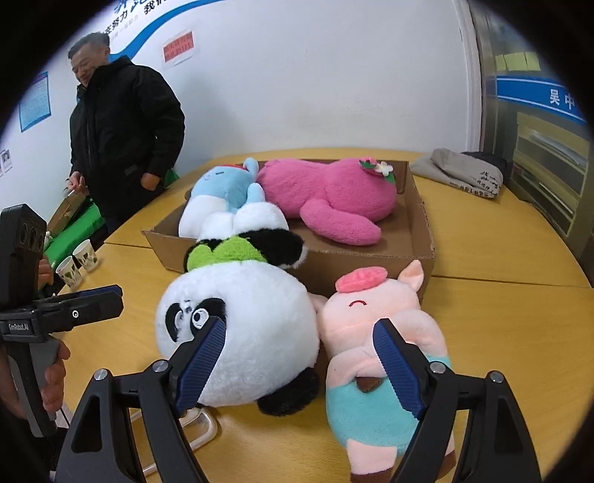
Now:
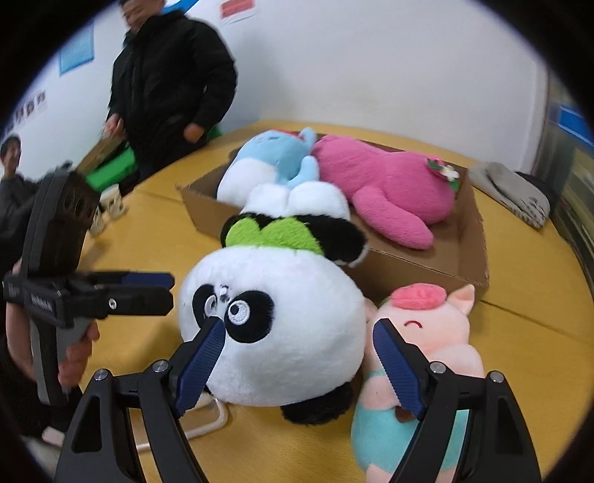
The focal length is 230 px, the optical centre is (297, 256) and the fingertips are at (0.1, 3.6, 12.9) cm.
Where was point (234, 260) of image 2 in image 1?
[193, 278]
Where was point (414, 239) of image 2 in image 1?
[362, 237]
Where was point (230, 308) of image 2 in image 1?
[193, 316]
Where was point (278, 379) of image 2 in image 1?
[242, 370]
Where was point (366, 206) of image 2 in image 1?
[312, 217]
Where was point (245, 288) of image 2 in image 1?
[203, 298]
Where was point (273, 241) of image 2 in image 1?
[222, 258]
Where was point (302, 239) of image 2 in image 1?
[245, 251]
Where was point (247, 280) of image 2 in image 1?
[204, 291]
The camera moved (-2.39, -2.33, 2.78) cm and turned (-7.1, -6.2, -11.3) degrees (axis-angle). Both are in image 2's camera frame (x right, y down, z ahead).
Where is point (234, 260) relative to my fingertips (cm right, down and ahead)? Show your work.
Match in image 1: (193, 278)
Lens distortion: small
Corrected for the turn = (193, 278) rotated by (7.1, 6.2, 11.3) degrees = (222, 232)
Parallax in y = 232 − 260 = -28 px
Pixels from centre = 232 − 256 = -24 px
Depth = (focal length × move down − pixels from centre × move ahead) / parallax = (230 × (-2.33) − (-24) × 2.78) / (-28) = (-535.9 − (-66.72)) / (-28) = -469.18 / (-28) = 16.8 cm
Right of the camera = (x − centre x) × depth / focal length = (234 − 297) × 16.8 / 230 = -4.6 cm
Down from the camera = (y − centre y) × depth / focal length = (260 − 256) × 16.8 / 230 = 0.3 cm
Offset = (right, down, depth) − fingertips = (-4.6, 0.3, 16.8) − (0.1, 3.6, 12.9) = (-4.7, -3.3, 3.9) cm
Between the fingers? no
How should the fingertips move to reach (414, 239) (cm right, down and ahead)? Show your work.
Match in image 1: (362, 237)
Lens distortion: too large to triangulate
Estimated depth ≈ 30.2 cm
Right of the camera ≈ 16.9 cm
Down from the camera ≈ -2.5 cm
Offset = (right, down, depth) − fingertips = (16.9, -2.5, 30.2) − (0.1, 3.6, 12.9) = (16.8, -6.1, 17.3) cm
Between the fingers? no
